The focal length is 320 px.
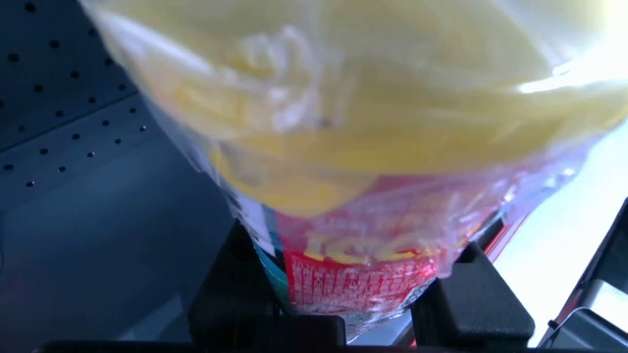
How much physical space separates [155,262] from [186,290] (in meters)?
0.035

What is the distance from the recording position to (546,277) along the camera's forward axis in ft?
1.088

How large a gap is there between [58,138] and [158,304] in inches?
6.18

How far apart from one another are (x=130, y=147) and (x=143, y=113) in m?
0.038

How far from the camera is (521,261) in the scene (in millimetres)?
334

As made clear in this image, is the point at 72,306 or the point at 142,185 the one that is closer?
the point at 72,306

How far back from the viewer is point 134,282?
9.46 inches

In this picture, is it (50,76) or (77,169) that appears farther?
(77,169)

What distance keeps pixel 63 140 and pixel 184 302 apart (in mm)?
166

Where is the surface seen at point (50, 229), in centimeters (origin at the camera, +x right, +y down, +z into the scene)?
(-21.4, 4.0, 25.7)

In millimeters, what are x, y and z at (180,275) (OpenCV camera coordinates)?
(-104, 74, 247)

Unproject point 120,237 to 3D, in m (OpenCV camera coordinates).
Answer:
(-0.157, 0.047, 0.258)

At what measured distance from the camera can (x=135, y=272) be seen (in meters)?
0.245

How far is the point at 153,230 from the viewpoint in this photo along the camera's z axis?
0.265 meters

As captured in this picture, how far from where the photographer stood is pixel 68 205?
0.269 m

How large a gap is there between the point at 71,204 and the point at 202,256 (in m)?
0.125

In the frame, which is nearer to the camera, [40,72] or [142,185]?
[40,72]

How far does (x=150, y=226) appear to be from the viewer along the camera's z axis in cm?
26.6

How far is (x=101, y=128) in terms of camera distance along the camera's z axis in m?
0.275

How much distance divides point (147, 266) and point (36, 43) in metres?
0.171

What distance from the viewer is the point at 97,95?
0.840 ft
